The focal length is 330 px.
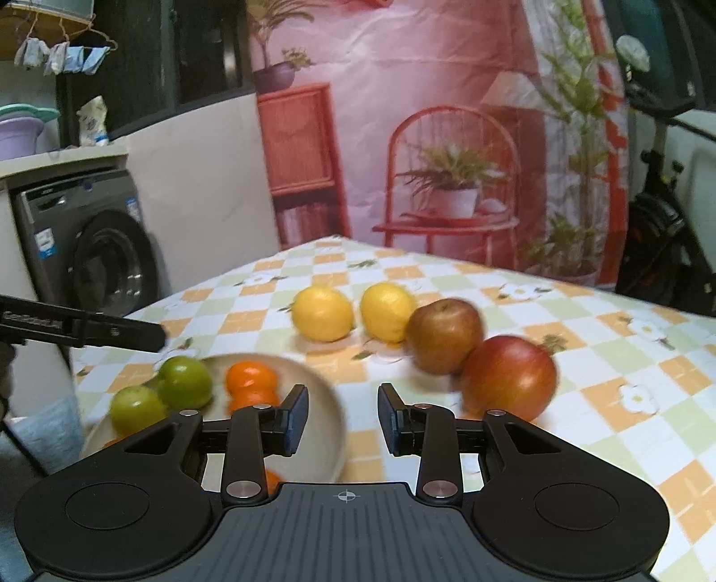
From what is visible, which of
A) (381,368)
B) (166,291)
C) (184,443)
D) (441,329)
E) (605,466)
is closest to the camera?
(605,466)

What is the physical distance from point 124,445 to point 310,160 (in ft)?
2.970

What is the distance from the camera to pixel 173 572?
32mm

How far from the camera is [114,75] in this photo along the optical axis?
1004 mm

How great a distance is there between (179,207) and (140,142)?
35.4cm

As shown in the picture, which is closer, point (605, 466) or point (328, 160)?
point (605, 466)

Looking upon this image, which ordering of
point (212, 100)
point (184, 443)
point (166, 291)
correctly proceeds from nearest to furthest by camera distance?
point (184, 443), point (212, 100), point (166, 291)

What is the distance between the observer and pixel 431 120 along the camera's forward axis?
0.791 metres

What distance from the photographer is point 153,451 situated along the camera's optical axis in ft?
0.236

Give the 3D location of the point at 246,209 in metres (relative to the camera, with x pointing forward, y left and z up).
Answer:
(1.203, 0.369, 0.399)

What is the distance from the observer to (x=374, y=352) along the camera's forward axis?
0.309 meters

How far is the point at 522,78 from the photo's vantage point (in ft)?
2.305

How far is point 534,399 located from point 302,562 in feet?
0.589

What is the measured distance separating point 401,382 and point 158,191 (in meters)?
1.327

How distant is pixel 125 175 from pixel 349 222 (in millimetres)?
973

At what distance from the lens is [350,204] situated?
0.904 metres

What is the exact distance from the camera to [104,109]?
1007 millimetres

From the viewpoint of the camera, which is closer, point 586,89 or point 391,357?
point 391,357

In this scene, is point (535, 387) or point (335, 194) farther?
point (335, 194)

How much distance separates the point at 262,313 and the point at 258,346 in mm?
79

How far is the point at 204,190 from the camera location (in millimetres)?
1167

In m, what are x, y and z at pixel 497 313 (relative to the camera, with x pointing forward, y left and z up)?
(0.348, -0.174, 0.000)

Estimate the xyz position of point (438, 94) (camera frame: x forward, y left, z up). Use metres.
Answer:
(0.755, -0.265, 0.606)
